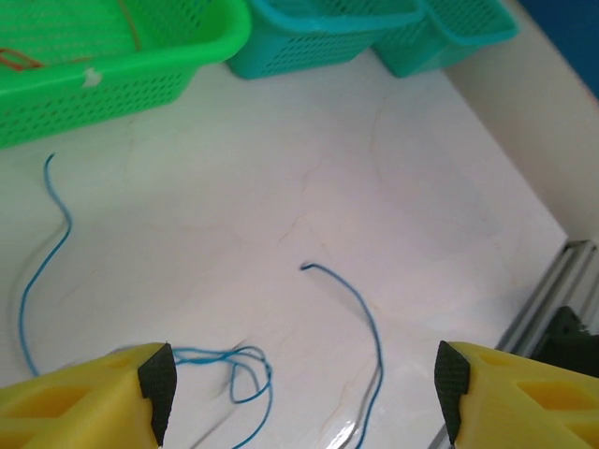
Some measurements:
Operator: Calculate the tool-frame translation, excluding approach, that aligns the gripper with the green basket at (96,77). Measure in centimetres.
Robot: Aligning the claw with the green basket at (96,77) in the gripper frame takes 11.4 centimetres left and 5.8 centimetres up.
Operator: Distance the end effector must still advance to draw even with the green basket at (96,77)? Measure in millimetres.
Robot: Approximately 145 millimetres.
